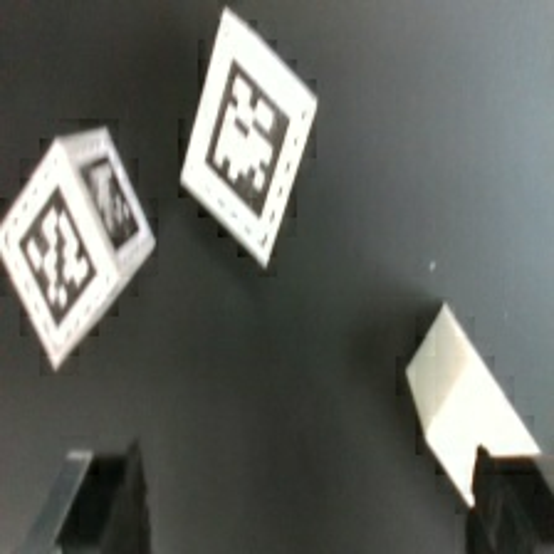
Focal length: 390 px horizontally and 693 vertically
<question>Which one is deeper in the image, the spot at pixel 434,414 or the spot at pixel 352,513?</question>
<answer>spot at pixel 352,513</answer>
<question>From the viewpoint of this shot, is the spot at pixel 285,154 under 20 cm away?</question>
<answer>yes</answer>
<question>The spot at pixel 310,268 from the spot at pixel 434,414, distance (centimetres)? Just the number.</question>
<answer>5</answer>
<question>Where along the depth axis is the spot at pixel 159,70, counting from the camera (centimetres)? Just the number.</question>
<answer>14</answer>
